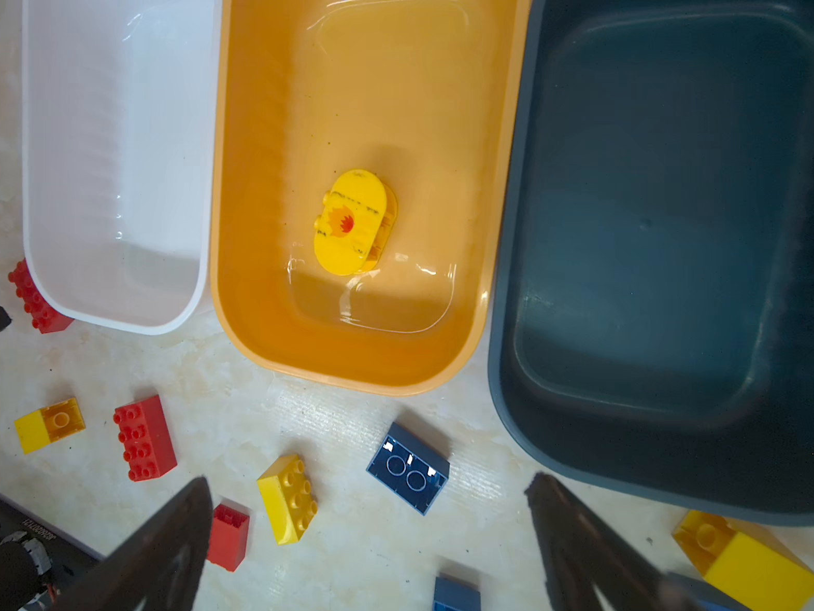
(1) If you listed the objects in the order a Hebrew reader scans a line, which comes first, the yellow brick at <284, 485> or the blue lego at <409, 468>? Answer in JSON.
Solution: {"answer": "the blue lego"}
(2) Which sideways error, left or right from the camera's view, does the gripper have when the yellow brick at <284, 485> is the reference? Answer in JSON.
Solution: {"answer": "right"}
